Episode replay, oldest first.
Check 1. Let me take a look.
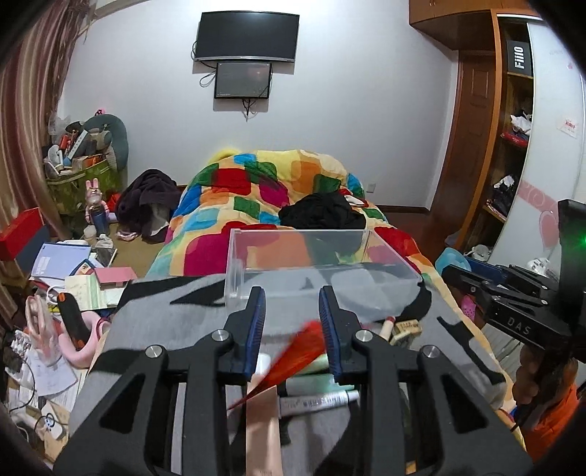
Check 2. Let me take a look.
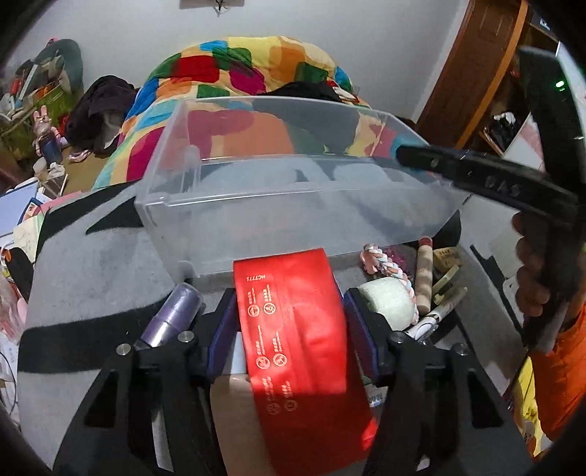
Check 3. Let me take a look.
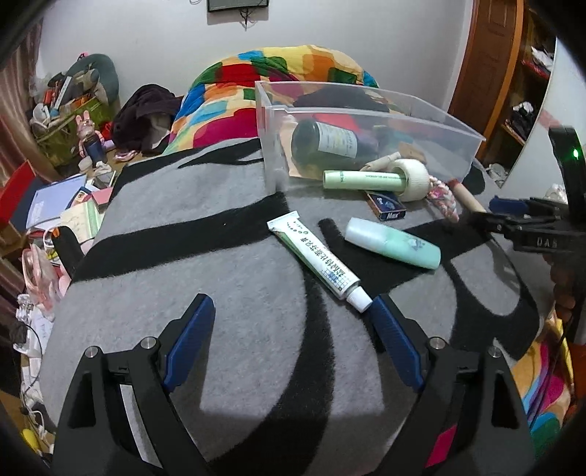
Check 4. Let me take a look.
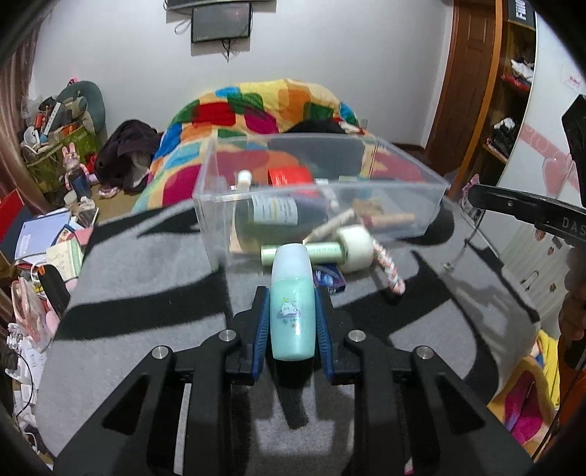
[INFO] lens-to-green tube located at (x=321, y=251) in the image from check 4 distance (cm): 19.0
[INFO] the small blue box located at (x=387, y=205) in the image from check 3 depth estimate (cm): 17.6
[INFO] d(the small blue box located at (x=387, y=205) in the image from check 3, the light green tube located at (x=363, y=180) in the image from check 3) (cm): 2.9
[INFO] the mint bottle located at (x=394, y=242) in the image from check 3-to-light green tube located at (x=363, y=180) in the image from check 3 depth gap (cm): 4.0
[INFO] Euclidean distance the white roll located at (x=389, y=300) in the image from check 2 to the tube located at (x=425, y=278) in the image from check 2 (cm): 6.8
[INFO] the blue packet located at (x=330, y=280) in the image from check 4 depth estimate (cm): 18.4
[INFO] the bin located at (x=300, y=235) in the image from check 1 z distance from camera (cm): 38.2
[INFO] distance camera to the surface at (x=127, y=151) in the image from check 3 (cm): 69.6
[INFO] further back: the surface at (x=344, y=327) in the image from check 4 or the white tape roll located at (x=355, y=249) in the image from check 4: white tape roll located at (x=355, y=249) in the image from check 4
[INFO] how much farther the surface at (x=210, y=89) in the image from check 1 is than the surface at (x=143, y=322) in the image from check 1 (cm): 108.7
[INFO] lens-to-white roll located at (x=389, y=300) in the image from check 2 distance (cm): 11.6
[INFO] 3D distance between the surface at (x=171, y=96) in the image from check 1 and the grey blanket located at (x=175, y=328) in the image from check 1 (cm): 174.3
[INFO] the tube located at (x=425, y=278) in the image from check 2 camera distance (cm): 15.8
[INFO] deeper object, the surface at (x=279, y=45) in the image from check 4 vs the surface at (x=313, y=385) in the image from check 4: surface at (x=279, y=45) in the image from check 4
